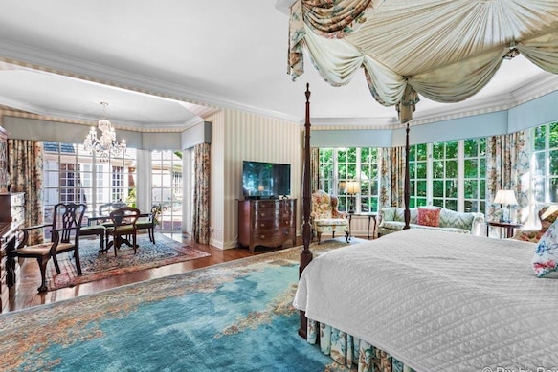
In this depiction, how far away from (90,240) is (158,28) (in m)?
4.91

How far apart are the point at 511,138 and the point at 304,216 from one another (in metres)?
4.09

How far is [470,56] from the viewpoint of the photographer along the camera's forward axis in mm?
2268

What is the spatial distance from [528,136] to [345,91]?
2866mm

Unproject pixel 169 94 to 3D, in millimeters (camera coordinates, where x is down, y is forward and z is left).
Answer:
(-1404, 4072, 1661)

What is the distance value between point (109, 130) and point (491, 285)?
5.71m

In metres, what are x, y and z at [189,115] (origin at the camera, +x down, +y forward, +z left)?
(-1.56, 5.86, 1.97)

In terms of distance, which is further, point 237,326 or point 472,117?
point 472,117

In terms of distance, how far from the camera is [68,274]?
11.5 ft

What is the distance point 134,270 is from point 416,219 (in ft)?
15.6

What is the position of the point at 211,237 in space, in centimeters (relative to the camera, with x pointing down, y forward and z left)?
(101, 518, 132)

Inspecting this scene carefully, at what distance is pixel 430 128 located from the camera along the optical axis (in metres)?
5.23

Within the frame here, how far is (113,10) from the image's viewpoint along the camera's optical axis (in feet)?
7.64

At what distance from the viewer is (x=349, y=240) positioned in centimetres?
537

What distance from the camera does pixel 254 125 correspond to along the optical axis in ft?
17.2

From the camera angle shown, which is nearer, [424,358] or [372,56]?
[424,358]

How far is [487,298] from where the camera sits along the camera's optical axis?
1.11m

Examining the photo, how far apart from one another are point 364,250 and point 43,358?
7.70ft

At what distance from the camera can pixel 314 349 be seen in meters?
1.88

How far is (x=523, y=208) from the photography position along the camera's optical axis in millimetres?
3907

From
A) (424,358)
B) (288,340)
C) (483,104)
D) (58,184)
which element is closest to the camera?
(424,358)

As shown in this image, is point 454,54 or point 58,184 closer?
point 454,54

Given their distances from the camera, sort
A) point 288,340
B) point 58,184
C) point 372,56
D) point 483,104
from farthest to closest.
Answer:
point 58,184, point 483,104, point 372,56, point 288,340
